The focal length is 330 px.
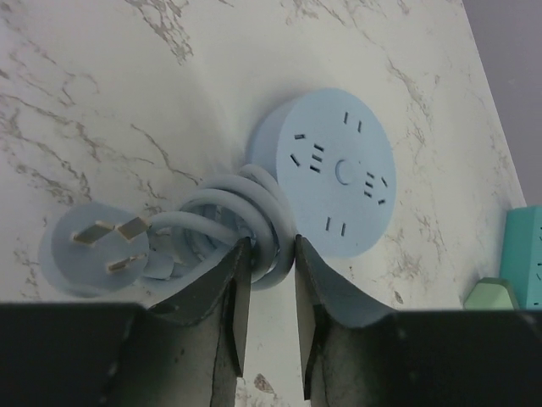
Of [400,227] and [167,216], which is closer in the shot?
[167,216]

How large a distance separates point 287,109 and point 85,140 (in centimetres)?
10.1

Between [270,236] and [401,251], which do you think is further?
[401,251]

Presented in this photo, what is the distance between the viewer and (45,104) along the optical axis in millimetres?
142

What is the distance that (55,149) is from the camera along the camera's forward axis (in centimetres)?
14.2

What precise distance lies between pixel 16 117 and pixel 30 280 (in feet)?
0.220

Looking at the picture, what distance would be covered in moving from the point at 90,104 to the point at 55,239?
0.070 meters

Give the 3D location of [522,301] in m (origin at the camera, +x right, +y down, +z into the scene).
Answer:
(0.240, 0.094, 0.320)

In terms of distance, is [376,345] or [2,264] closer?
[376,345]

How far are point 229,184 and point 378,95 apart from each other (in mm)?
177

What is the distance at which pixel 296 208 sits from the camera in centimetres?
17.2

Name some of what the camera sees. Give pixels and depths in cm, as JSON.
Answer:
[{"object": "light blue round socket disc", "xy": [334, 170], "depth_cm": 19.1}]

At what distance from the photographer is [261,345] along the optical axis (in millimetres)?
187

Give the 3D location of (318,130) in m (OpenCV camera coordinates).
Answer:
(0.024, -0.042, 0.186)

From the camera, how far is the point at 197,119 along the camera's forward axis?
0.181 m

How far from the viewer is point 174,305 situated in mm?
77

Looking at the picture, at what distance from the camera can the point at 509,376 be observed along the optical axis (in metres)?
0.030

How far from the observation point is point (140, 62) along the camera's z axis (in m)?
0.167
